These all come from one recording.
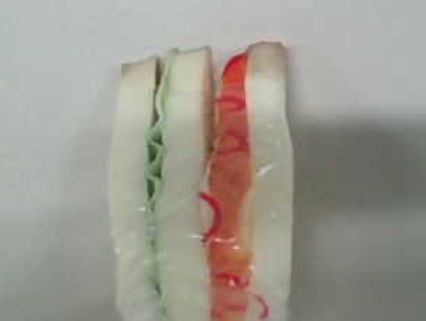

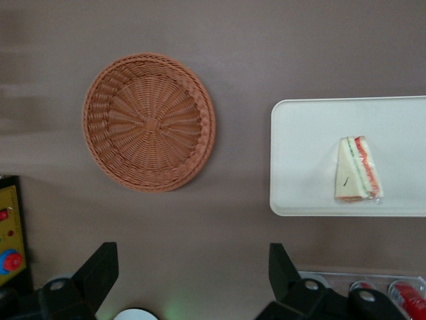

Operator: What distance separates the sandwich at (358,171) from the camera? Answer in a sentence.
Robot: The distance from the camera to the sandwich at (358,171) is 51.4 centimetres.
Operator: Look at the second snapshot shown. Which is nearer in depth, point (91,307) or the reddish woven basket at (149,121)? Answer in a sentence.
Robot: In the depth comparison of point (91,307) and the reddish woven basket at (149,121), the closer one is point (91,307).
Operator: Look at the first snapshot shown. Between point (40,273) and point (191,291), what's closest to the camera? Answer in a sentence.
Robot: Out of point (40,273) and point (191,291), closest to the camera is point (191,291).
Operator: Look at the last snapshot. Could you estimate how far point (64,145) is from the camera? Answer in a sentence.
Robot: The camera sees point (64,145) at a depth of 62.9 centimetres.
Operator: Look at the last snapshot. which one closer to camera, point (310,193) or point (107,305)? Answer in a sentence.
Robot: Of point (310,193) and point (107,305), nearest the camera position is point (310,193).
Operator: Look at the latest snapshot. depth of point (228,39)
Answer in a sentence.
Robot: From the lens, point (228,39) is about 55.1 centimetres away.
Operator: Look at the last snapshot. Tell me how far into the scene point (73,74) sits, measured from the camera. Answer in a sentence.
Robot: Point (73,74) appears at a camera distance of 59.5 centimetres.
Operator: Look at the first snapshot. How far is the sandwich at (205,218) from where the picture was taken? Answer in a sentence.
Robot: The distance between the lens and the sandwich at (205,218) is 13.9 centimetres.
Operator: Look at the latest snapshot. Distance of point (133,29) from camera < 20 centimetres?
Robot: nope
